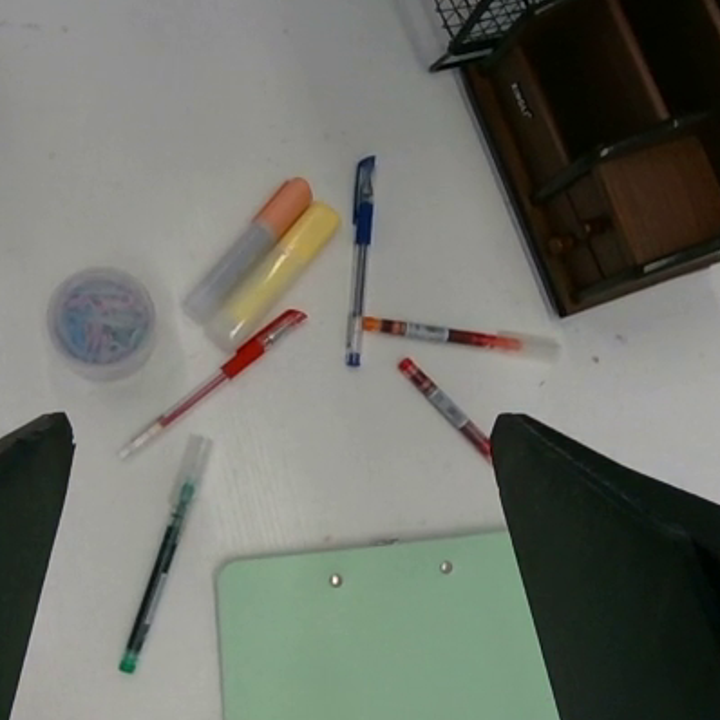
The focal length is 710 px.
To turn away from the green pen near (198, 451), should the wrist camera pan left or right?
Answer: Right.
In Hebrew reading order, which of the green pen near (198, 451) or the blue pen near (362, 189) would be read first?
Answer: The blue pen.
